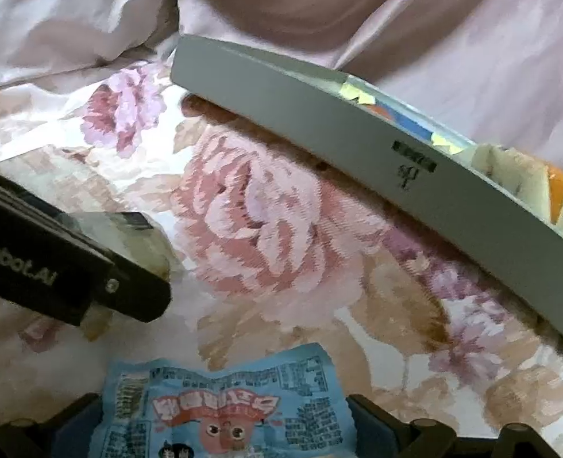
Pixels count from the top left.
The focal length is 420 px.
<question>Does point <134, 142> lie beyond 10 centimeters of the camera?</question>
<answer>yes</answer>
<question>Looking at this photo, would you say point <209, 261> is nearer to the camera than point <147, 405>?</question>
<answer>no</answer>
<question>Estimate how far from the lens the blue packet at <218, 439> is. Report lengths in cm.</question>
<answer>approximately 11.0 centimeters</answer>
<question>Point <257, 232> is how far from the camera, in cm?</question>
<answer>approximately 25.0 centimeters</answer>
